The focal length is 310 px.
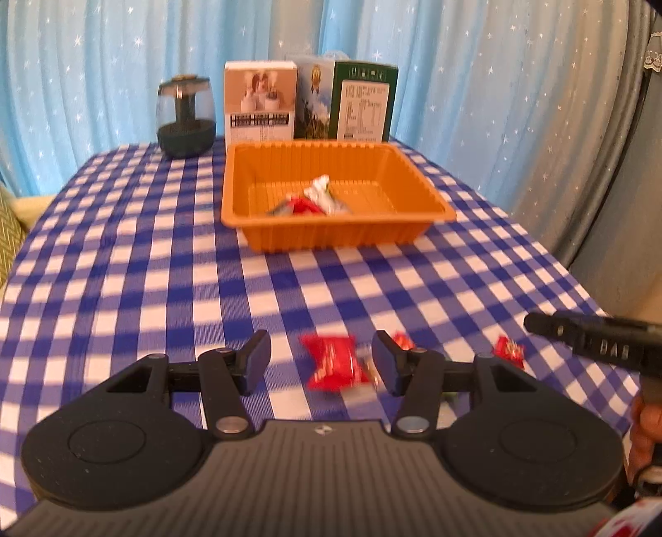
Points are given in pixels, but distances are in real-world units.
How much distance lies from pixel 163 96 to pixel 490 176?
98.7 cm

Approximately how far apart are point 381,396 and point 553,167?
1207mm

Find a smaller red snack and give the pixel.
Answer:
(509,351)

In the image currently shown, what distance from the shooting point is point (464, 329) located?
0.962 ft

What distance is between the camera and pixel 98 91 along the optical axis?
654 mm

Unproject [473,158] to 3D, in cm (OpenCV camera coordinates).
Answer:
(49.2, -33.7, 88.6)

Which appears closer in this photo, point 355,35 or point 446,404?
point 446,404

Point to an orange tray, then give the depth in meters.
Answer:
(339, 234), 0.351 meters

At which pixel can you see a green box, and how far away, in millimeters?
(360, 103), 481 millimeters

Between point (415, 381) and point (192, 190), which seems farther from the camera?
point (192, 190)

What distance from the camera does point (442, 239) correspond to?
0.414 metres

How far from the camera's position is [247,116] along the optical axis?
1.684 feet

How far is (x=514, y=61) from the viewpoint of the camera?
65.6 cm

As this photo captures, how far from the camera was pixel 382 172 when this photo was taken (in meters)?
0.492

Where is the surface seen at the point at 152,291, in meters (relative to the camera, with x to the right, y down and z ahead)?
(-0.179, 0.032, 0.290)

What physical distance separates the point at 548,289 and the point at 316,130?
47.1 centimetres

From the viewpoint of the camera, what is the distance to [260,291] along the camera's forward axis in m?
0.311

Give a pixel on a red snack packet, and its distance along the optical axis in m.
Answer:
(333,364), 0.220 m

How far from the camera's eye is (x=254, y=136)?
1.781 ft

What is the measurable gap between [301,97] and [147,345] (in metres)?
0.525

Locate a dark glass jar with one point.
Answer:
(186, 118)

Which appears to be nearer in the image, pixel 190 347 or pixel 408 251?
pixel 190 347

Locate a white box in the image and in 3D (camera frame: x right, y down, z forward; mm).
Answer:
(261, 101), at (-112, -291, 501)
